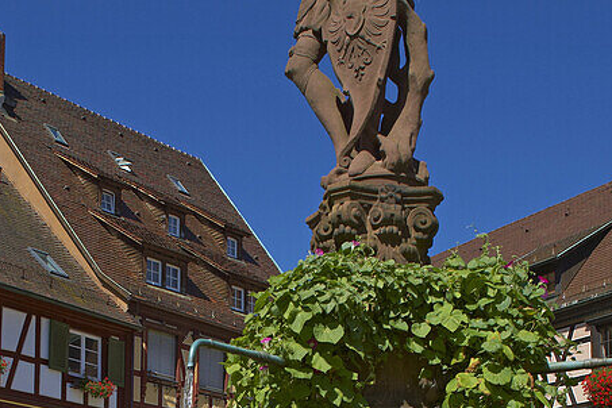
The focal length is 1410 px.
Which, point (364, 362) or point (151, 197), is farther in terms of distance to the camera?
point (151, 197)

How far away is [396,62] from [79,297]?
23762mm

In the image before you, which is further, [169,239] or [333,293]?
[169,239]

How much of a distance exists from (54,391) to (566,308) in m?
11.3

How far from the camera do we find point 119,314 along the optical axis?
32638mm

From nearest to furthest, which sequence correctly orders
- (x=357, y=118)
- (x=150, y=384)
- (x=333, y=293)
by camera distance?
(x=333, y=293) → (x=357, y=118) → (x=150, y=384)

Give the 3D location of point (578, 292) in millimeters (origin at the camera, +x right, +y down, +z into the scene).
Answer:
(5939, 1937, 31416)

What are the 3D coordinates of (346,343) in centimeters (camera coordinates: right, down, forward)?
(20, 71, 718)

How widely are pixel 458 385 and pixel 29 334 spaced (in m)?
23.7

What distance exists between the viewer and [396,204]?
8143 mm

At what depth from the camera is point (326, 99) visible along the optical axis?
8.62m

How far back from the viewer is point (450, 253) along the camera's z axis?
7.94 m

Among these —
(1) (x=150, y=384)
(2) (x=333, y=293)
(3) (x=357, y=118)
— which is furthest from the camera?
(1) (x=150, y=384)

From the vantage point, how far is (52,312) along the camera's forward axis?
30.7 metres

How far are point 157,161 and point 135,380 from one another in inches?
415

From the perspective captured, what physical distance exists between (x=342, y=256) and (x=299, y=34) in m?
2.07

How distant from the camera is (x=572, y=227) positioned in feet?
116

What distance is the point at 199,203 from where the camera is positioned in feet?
136

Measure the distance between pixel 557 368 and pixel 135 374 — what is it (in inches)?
1034

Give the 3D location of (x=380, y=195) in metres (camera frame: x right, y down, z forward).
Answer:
(0.42, -0.05, 8.17)

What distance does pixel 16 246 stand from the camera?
104 feet

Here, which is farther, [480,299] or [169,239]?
[169,239]

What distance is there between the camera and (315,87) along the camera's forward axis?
8.68 m
